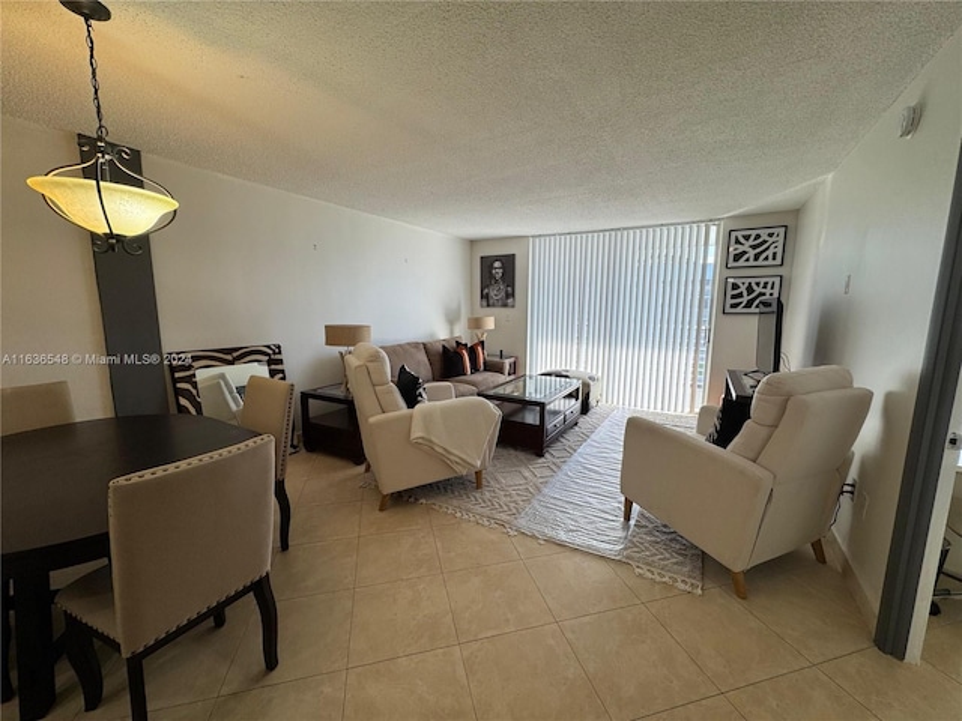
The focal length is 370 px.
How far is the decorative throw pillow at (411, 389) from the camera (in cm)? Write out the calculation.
Opposite edges: (400, 366), (420, 403)
Actual size ≈ 30.5 cm
Apparent size = √((420 − 400)² + (403 − 366)²) = 42 px
Distance = focal length × actual size ÷ apparent size = 370 × 30.5 ÷ 42 = 268.7 cm
